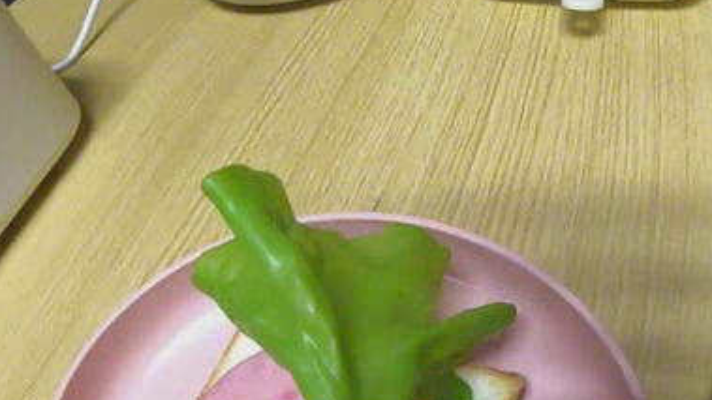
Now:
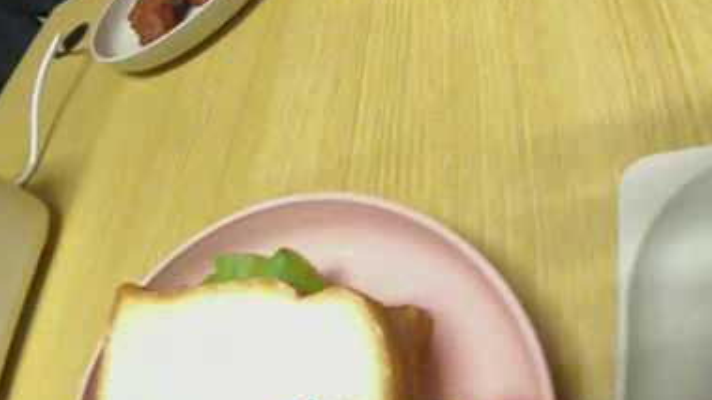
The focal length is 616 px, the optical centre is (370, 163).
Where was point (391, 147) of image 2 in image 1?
[510, 192]
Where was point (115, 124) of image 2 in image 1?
[183, 48]
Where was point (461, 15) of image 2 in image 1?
[609, 82]
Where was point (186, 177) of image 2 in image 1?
[257, 141]
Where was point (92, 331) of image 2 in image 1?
[103, 269]
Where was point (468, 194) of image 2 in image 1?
[582, 270]
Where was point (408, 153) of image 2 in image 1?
[527, 205]
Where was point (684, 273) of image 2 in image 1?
out of view
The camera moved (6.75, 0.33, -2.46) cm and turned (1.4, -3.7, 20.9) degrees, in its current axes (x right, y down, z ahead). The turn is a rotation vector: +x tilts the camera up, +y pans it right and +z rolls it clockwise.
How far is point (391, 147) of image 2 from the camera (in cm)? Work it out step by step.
Same point in image 1: (510, 192)
Lens distortion: small
With the camera's turn undone = (510, 192) rotated by (-1.4, 3.7, -20.9) degrees = (556, 147)
Disparity in x = 556 - 391 = 165 px
Pixels from centre = 556 - 370 = 186 px
Depth = (focal length * move right - pixels from centre * move ahead) / disparity = (616 * 6.75 - 186 * (-2.46)) / 165 = (4158 - (-457.56)) / 165 = 4615.56 / 165 = 28.0 cm
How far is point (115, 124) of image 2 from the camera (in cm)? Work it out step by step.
Same point in image 1: (183, 48)
Lens distortion: too large to triangulate
Estimated depth ≈ 43.6 cm
